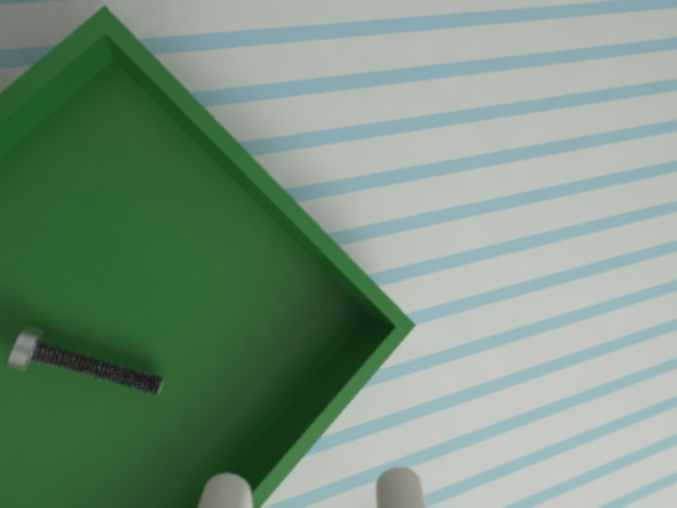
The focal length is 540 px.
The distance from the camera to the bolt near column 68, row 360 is 19.2 cm.
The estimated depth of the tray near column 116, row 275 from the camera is 20.4 cm.
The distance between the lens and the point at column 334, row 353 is 23.3 cm.
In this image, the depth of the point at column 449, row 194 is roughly 25.0 cm.
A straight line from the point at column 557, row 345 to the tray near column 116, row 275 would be 21.1 cm long.
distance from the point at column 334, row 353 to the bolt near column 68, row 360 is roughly 10.2 cm
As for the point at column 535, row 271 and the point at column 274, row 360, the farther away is the point at column 535, row 271.
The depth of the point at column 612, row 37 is 27.5 cm.
